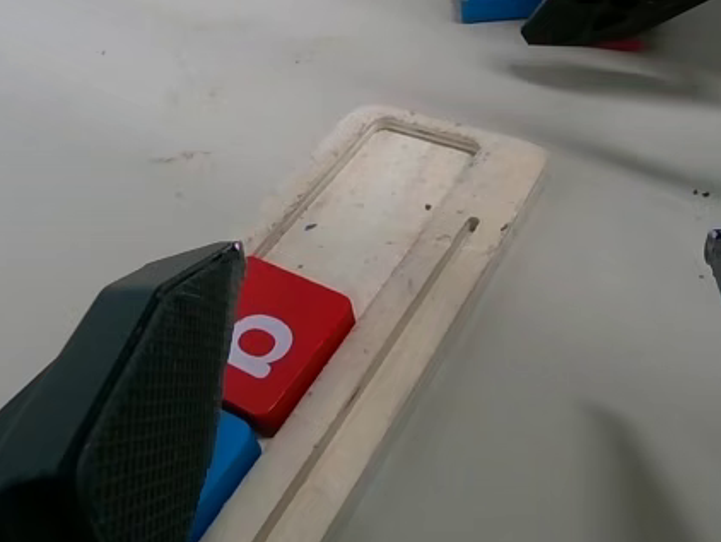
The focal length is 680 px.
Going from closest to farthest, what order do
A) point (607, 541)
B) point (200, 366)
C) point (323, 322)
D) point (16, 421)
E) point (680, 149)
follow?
1. point (16, 421)
2. point (200, 366)
3. point (607, 541)
4. point (323, 322)
5. point (680, 149)

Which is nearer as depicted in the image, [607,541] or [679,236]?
[607,541]

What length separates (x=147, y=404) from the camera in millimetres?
72

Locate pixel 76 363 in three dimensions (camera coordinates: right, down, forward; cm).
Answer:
(-2.8, 0.9, 6.9)

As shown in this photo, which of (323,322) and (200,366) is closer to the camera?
(200,366)

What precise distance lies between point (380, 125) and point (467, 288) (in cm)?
6.7

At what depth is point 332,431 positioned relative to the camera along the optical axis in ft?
0.438

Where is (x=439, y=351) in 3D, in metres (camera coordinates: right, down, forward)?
(0.017, 0.017, 0.143)

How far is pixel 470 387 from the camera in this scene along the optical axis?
13.7 centimetres

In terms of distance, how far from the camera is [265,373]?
5.36 inches

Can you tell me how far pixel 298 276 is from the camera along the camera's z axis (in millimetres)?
152

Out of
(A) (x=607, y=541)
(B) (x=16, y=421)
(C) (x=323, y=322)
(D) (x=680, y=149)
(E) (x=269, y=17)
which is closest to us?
(B) (x=16, y=421)

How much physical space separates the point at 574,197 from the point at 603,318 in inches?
1.54

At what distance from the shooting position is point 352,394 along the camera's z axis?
138 millimetres

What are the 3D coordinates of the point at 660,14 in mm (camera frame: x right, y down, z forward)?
(90, -77, 189)

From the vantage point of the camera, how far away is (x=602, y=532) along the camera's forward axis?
11.4cm

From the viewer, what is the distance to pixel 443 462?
127mm

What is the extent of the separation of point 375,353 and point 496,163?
2.61 inches

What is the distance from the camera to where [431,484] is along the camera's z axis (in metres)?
0.125

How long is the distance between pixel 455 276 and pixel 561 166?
49 mm

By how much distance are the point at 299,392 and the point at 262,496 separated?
0.069ft

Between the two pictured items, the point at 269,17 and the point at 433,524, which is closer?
the point at 433,524
